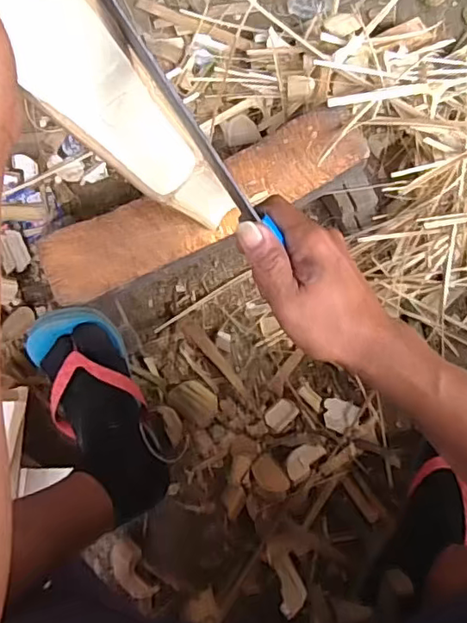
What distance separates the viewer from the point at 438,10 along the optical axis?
915mm

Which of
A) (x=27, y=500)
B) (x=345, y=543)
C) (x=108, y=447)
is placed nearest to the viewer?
(x=27, y=500)

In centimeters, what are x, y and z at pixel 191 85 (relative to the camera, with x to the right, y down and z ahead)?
(-6.9, -37.2, 86.0)

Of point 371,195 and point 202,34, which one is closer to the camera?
point 371,195

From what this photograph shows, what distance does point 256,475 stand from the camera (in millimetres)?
712

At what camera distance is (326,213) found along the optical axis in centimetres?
81.3

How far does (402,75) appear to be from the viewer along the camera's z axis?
795 mm

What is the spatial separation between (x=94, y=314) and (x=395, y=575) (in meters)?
0.416

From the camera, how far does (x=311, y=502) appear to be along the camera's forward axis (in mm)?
725

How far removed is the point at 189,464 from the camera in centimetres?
73.0

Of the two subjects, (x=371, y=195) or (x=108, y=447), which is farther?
(x=371, y=195)

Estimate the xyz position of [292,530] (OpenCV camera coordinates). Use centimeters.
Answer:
(7.1, 24.8, 69.1)

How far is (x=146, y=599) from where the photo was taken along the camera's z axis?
26.86 inches

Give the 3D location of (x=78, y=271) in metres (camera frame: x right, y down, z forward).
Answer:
(-0.183, -0.051, 0.665)

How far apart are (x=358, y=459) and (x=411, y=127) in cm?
46.0

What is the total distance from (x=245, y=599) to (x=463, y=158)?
59.7 centimetres

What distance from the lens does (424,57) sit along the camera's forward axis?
832 mm

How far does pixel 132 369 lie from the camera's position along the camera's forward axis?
2.450ft

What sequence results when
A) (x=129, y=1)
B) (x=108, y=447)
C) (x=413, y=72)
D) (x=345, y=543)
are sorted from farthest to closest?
(x=129, y=1) > (x=413, y=72) > (x=345, y=543) > (x=108, y=447)

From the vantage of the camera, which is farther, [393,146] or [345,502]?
[393,146]

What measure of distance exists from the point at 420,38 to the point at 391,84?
16.7 centimetres

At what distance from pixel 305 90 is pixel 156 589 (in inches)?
26.56

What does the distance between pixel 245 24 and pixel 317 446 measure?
68.8 centimetres
